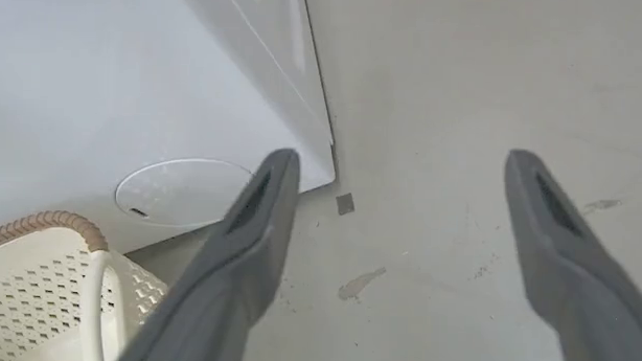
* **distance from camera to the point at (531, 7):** 521 mm
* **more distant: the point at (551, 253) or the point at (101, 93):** the point at (101, 93)
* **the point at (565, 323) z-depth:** 77 mm
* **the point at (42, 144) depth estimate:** 367 mm
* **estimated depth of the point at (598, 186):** 417 mm
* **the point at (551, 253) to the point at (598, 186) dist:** 391 mm
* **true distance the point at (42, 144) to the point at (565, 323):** 369 mm
